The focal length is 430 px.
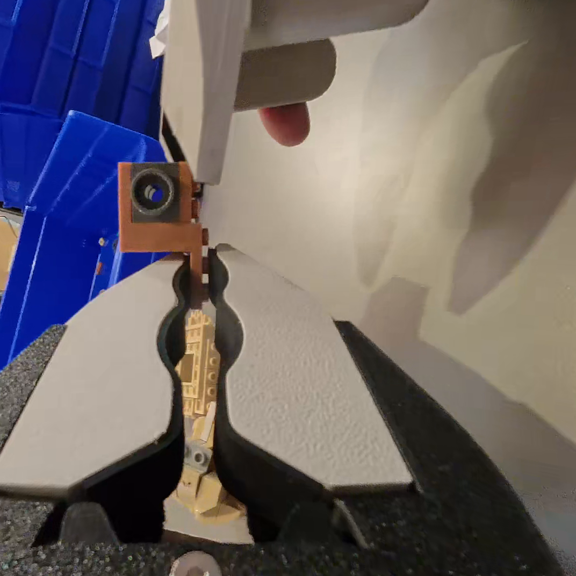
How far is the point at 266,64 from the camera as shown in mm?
144

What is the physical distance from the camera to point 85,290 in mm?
514

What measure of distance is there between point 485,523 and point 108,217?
0.46 m

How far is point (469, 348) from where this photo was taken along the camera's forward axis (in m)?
0.14

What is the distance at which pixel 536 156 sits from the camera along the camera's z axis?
0.456 ft

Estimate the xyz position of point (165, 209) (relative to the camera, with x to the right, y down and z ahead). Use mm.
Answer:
(-33, -21, 110)

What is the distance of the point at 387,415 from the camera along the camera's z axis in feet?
0.26

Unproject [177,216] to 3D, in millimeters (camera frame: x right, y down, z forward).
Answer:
(-31, -20, 113)

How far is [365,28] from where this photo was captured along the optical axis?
10.5 centimetres

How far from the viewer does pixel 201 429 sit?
18.0cm

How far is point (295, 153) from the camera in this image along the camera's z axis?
0.766 ft

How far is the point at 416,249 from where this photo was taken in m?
0.16

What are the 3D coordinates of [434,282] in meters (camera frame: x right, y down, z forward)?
(0.045, -0.002, 0.153)

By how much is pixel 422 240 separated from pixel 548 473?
0.07 meters
